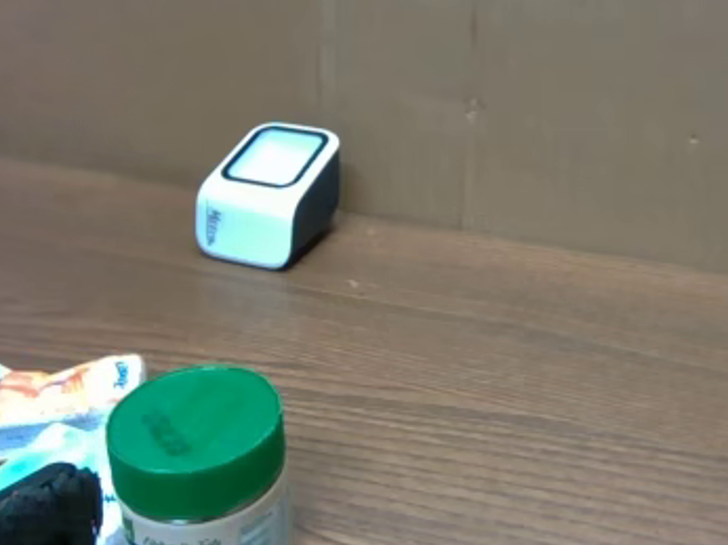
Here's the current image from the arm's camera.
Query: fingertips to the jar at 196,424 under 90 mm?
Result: No
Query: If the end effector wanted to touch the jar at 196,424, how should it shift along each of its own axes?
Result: Left by 98 mm, down by 97 mm, forward by 137 mm
